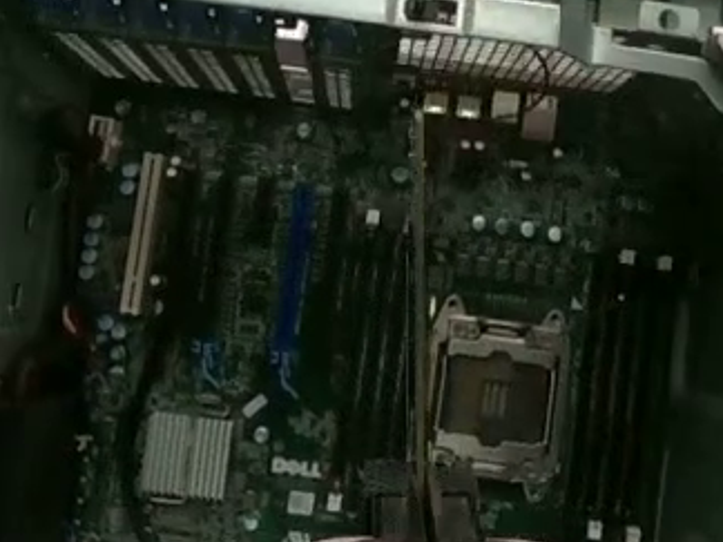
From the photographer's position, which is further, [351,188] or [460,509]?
[351,188]

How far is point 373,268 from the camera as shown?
0.48 metres

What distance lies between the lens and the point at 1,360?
412 millimetres

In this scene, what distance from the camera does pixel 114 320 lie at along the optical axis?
47.6 cm

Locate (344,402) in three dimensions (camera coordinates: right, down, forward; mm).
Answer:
(-9, 70, 478)

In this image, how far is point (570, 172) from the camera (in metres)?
0.48

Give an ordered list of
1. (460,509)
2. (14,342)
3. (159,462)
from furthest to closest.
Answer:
(159,462) > (14,342) > (460,509)

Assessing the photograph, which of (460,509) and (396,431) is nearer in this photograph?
(460,509)

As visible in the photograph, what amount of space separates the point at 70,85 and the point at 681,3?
0.35 m

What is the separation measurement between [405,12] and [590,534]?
0.940ft

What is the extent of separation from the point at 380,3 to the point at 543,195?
18.7 centimetres

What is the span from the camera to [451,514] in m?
0.14

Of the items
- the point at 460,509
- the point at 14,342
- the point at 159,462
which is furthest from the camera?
the point at 159,462

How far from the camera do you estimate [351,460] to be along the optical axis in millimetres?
477

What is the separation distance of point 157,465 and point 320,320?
11.4 cm

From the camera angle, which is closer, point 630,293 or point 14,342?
point 14,342

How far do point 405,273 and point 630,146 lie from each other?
14.4cm

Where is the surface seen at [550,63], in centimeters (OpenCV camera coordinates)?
(8.2, -9.0, 37.4)

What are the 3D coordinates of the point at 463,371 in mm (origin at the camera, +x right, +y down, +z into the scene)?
(55, 54, 476)

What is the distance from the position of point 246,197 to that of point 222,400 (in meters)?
0.11

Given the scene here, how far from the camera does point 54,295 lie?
467mm

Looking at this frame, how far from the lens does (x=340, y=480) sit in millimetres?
477

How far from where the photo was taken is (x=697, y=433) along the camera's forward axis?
43.4cm
